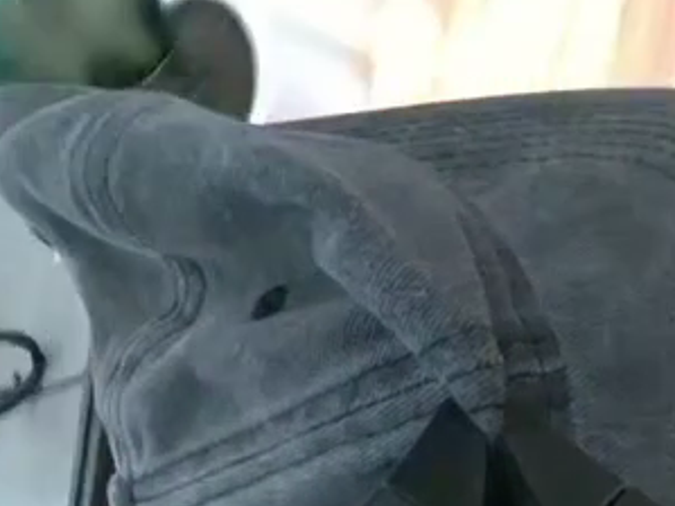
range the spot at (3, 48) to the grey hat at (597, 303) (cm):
20.9
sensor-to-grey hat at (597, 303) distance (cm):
11.1
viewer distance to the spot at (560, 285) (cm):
11.3
